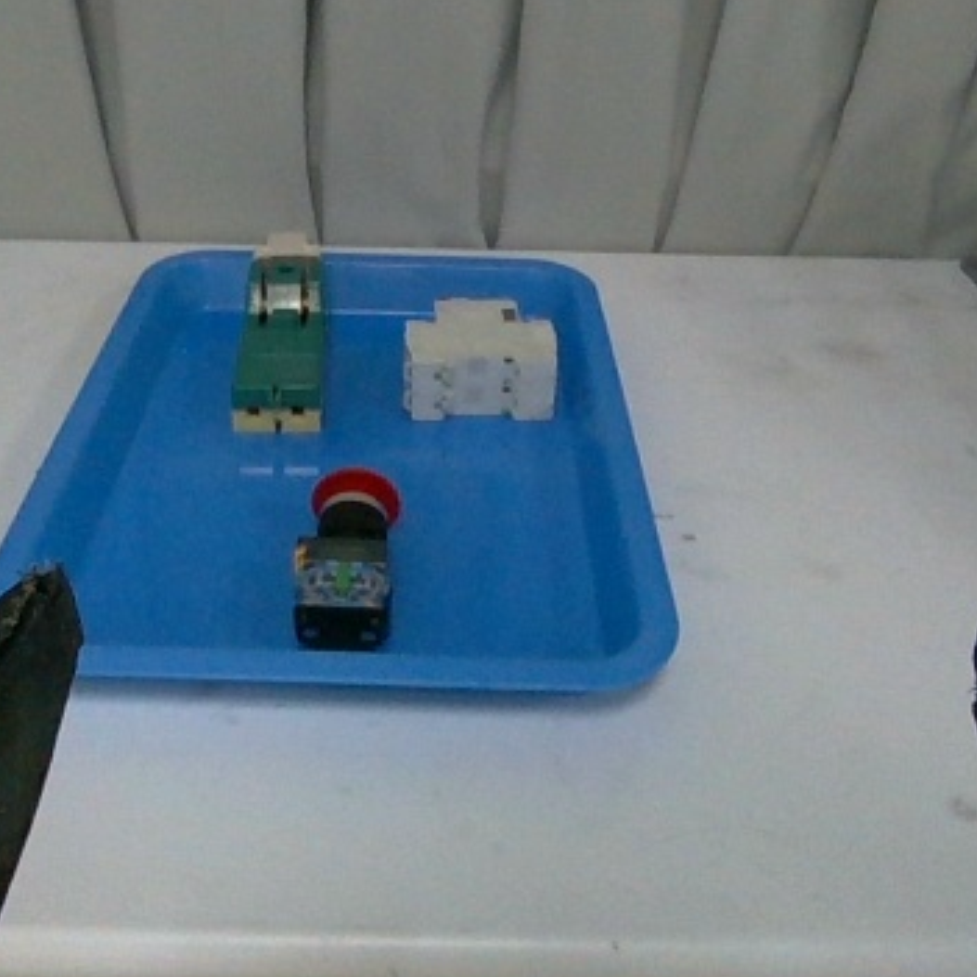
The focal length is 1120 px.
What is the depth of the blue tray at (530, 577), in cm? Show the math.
Actual size: about 26.1 cm
Opposite edges: (47, 461), (642, 477)
Size in pixels = sqrt((642 - 47)^2 + (477 - 461)^2) = 595 px
Distance = focal length * actual size / size in pixels = 1120 * 26.1 / 595 = 49.1 cm
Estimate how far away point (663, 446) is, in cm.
55.8
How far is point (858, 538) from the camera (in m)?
0.503
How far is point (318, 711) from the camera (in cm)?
41.0
